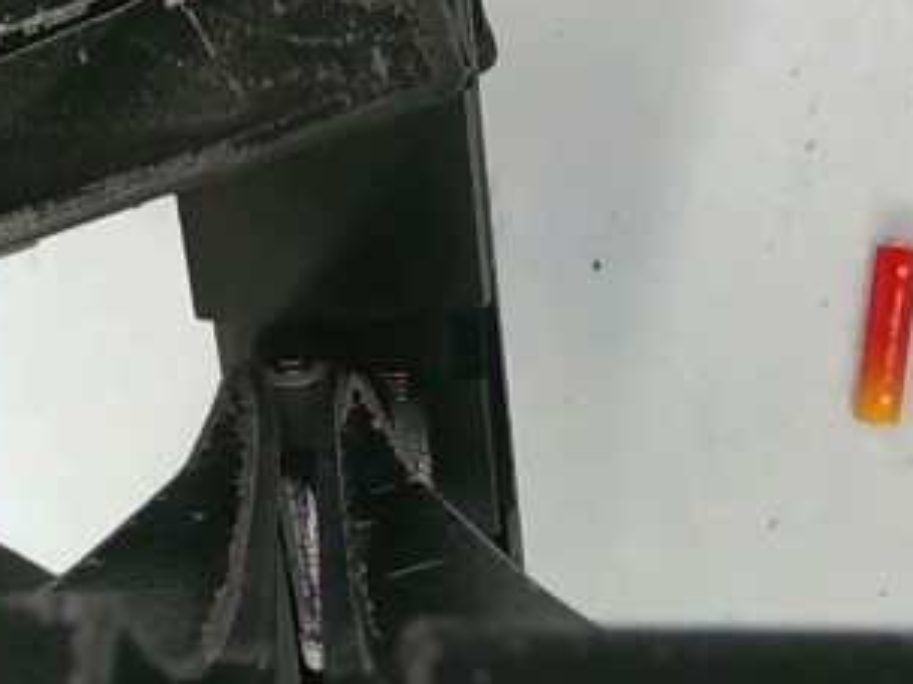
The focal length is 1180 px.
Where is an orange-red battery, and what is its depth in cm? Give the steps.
Position in the image: (896, 260)
Endpoints: (876, 423), (898, 244)
Size in the image = sqrt((898 - 876)**2 + (423 - 244)**2) = 180 px
True size ~ 4.4 cm
Depth = focal length * true size / size in the image = 1180 * 4.4 / 180 = 28.8 cm
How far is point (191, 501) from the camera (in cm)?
10.1
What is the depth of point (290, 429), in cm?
12.5
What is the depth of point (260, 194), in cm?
14.9
